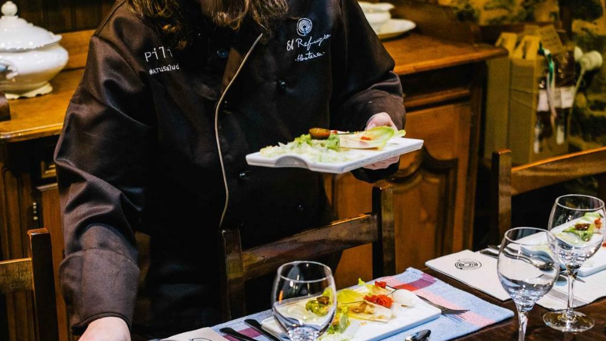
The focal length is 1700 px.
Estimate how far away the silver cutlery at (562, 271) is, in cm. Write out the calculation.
Opposite edges: (480, 250), (567, 275)
Actual size ≈ 14.1 cm
Size in the image = √((567 - 480)² + (275 - 250)²) = 91 px
Distance from the camera = focal length · actual size / size in the image = 1700 · 14.1 / 91 = 263.4 cm
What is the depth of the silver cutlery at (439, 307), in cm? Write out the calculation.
Opposite edges: (385, 286), (467, 312)
Actual size ≈ 12.7 cm
Size in the image = √((467 - 385)² + (312 - 286)²) = 86 px
Distance from the camera = focal length · actual size / size in the image = 1700 · 12.7 / 86 = 251.0 cm
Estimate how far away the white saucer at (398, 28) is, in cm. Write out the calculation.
Opposite edges: (378, 36), (414, 22)
Actual size ≈ 9.8 cm
Size in the image = √((414 - 378)² + (36 - 22)²) = 39 px
Distance from the camera = focal length · actual size / size in the image = 1700 · 9.8 / 39 = 427.2 cm
